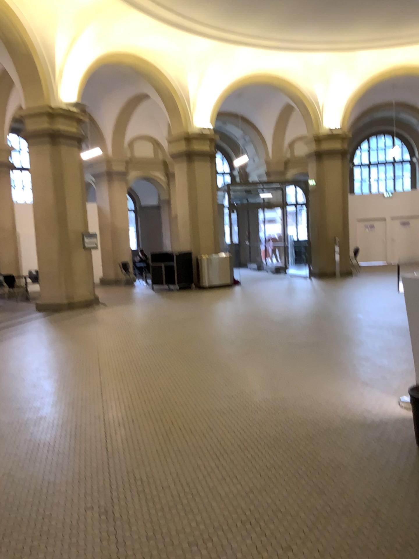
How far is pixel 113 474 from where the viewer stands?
3115mm

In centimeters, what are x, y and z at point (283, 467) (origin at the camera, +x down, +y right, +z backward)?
(124, 48, -307)

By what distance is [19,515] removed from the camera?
8.85 ft

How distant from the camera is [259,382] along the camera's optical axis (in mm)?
4789

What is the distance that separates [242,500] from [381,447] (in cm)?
116

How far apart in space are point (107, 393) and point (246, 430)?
167 cm

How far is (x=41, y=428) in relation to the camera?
3951 mm

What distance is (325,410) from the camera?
13.1ft

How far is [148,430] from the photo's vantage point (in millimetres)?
3793

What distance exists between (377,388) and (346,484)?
6.00 feet

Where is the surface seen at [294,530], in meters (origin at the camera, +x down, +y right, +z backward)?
(1.32, 0.44, -2.44)

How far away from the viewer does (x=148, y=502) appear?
275cm

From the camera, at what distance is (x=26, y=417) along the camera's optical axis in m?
4.20

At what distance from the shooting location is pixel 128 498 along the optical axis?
2811 mm

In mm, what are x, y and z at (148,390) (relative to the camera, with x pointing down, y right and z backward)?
(1140, -625, -4711)
